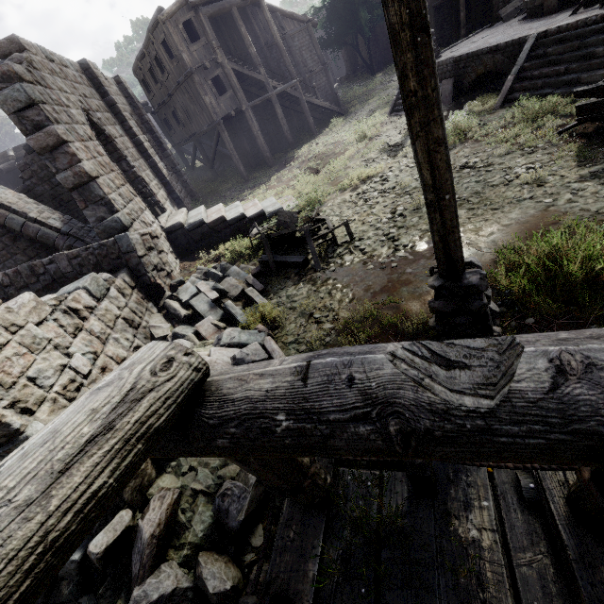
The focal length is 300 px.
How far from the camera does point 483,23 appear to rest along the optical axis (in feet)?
90.3

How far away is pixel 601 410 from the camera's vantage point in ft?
3.06

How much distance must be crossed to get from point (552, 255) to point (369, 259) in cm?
330

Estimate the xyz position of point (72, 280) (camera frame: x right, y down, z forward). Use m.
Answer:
(-5.73, -0.53, 7.53)

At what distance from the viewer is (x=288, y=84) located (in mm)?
21297

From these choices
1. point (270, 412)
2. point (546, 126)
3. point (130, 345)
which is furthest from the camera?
point (546, 126)

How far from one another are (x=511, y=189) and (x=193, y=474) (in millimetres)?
8165

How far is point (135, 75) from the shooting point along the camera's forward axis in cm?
2341

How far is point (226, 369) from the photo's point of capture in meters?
1.87

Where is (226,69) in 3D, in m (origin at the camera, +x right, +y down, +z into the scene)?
(-4.73, -14.48, 18.80)

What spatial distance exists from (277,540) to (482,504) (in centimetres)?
199

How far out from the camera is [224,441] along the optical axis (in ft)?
5.20

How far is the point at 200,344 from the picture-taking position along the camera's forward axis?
6.44m

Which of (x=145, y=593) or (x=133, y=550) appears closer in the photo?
(x=145, y=593)

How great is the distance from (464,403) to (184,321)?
6742mm

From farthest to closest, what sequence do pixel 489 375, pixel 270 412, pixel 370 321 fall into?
pixel 370 321
pixel 270 412
pixel 489 375

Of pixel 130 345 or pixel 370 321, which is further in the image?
pixel 130 345

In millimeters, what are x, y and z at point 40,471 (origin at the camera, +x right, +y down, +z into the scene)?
(-859, 556, 991)

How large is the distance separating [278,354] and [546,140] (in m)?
8.59

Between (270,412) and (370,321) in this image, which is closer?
(270,412)

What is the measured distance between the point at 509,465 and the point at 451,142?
11.0 meters

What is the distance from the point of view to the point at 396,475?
321 centimetres

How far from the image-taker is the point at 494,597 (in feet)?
7.57
